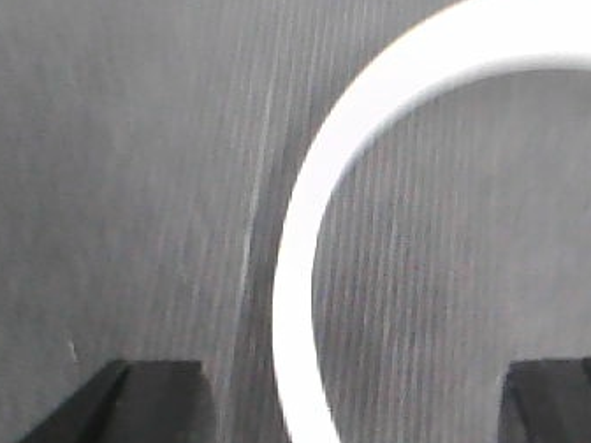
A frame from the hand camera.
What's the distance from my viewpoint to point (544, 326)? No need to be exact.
21cm
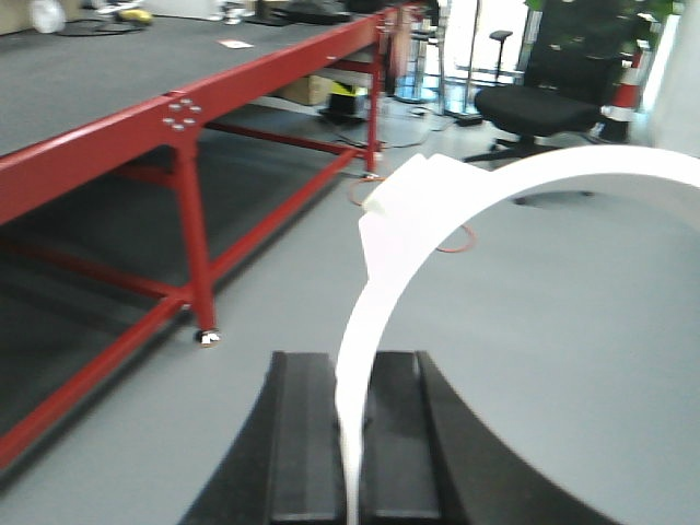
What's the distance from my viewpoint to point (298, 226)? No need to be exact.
232cm
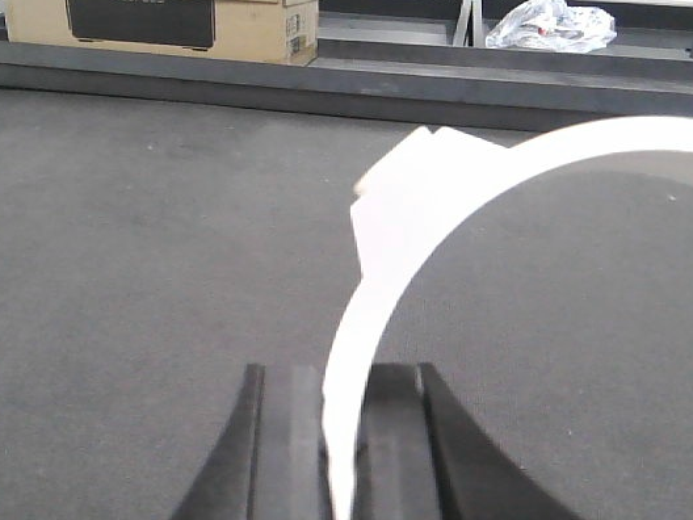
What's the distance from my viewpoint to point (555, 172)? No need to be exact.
12cm
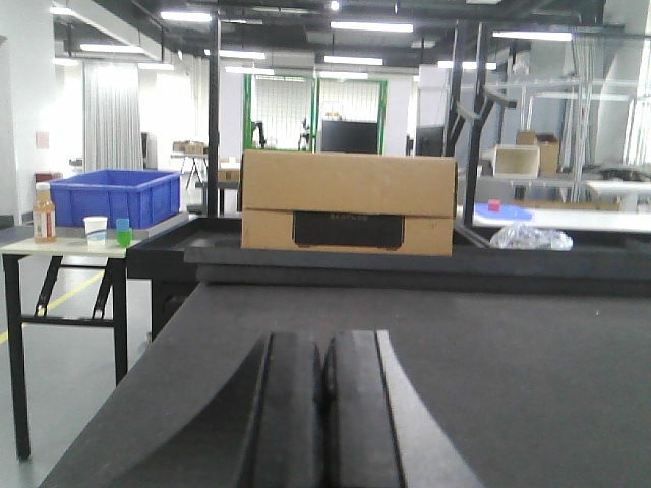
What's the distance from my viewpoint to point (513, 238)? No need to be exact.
190cm
